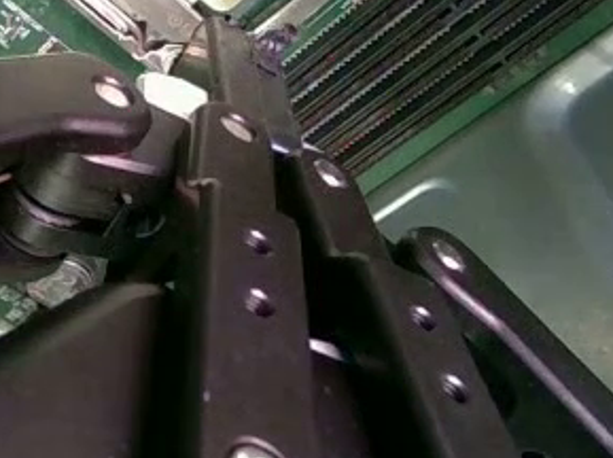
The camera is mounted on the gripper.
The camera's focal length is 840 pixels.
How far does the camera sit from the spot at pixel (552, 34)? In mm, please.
204 mm
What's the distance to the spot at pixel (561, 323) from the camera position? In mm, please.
179 mm
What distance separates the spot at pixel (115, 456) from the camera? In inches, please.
2.8 in
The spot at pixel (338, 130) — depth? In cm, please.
21.8 cm
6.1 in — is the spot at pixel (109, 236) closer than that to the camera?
yes
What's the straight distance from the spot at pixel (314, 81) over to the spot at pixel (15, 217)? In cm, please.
11.6 cm
